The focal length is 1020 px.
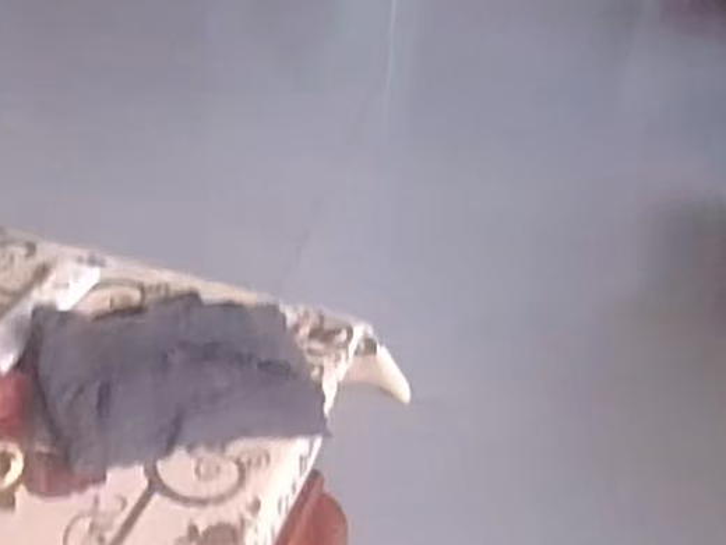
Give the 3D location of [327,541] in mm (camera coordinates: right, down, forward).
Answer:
(-33, 247, 937)

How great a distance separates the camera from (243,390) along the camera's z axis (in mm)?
724

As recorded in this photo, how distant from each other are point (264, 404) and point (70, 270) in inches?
9.23

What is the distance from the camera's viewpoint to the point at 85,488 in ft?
2.155

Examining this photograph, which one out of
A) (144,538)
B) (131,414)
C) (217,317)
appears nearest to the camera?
(144,538)

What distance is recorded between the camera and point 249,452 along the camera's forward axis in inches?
27.37

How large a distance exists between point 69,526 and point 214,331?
7.15 inches

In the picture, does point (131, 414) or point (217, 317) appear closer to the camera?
point (131, 414)

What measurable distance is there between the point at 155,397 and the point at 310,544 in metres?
0.261

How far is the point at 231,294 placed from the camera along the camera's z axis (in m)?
0.825

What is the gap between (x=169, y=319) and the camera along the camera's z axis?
2.461 ft

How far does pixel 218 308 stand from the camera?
0.786 meters

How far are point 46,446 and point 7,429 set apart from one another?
0.036 meters

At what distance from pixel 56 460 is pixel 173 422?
0.081 metres

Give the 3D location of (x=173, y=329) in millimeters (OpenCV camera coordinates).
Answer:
(-139, 41, 744)

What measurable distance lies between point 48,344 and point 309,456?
0.662 feet

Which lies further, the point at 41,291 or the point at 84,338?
the point at 41,291

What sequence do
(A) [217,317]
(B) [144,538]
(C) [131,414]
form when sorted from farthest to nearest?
(A) [217,317], (C) [131,414], (B) [144,538]

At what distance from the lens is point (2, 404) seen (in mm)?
716

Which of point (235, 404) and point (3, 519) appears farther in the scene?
point (235, 404)

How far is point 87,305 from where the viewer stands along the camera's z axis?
0.807m

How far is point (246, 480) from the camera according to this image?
0.678 metres

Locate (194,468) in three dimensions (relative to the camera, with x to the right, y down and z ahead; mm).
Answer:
(-113, 132, 681)
